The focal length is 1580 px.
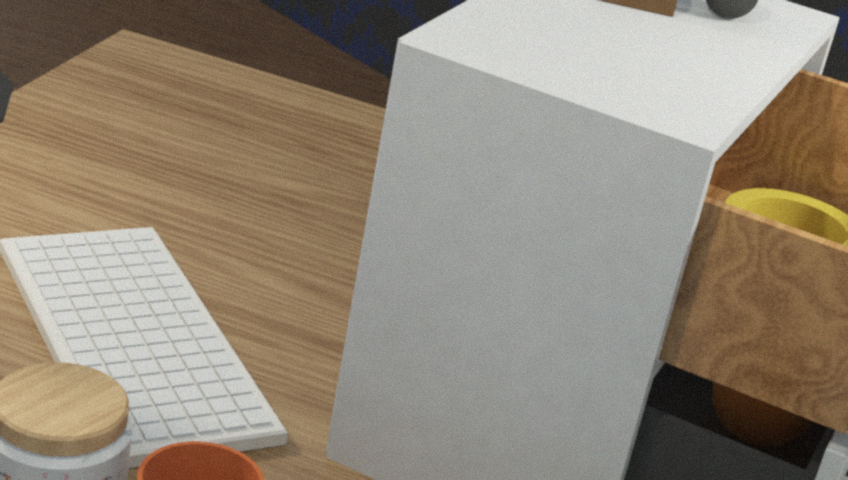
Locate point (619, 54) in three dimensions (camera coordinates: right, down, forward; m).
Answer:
(0.127, -0.120, 1.029)

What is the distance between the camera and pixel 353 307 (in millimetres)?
1067

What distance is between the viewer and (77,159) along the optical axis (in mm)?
1462

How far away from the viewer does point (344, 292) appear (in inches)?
52.50

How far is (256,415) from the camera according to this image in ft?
3.70

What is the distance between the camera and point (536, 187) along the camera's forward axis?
3.190ft

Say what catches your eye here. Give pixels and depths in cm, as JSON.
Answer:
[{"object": "keyboard", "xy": [142, 337], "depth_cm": 119.4}]

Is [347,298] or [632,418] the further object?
[347,298]

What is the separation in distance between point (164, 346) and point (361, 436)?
17.9 cm

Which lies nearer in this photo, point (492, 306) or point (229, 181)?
point (492, 306)

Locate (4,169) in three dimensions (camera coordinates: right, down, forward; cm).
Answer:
(-37.6, -6.3, 142.1)

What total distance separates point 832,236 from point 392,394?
0.35 m

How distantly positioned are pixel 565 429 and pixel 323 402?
0.23 m

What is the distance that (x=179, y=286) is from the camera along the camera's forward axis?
1265mm

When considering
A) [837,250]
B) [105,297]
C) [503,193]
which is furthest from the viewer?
[105,297]

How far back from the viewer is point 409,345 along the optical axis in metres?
1.06

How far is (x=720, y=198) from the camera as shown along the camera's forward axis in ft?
4.02

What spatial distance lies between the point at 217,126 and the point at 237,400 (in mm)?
499
